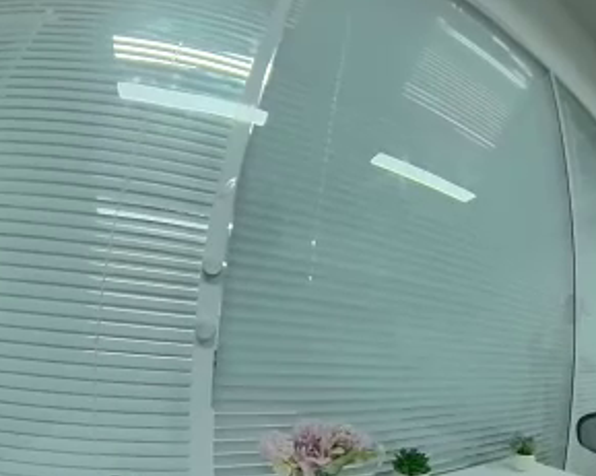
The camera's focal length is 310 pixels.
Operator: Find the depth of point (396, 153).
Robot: Roughly 68 centimeters from the viewpoint.
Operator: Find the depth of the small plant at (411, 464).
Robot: Roughly 41 centimeters from the viewpoint.
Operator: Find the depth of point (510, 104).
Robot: Roughly 92 centimeters from the viewpoint.
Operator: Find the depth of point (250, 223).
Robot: Roughly 55 centimeters from the viewpoint.
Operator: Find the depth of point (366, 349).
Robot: Roughly 53 centimeters from the viewpoint.
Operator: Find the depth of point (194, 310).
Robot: Roughly 47 centimeters from the viewpoint.
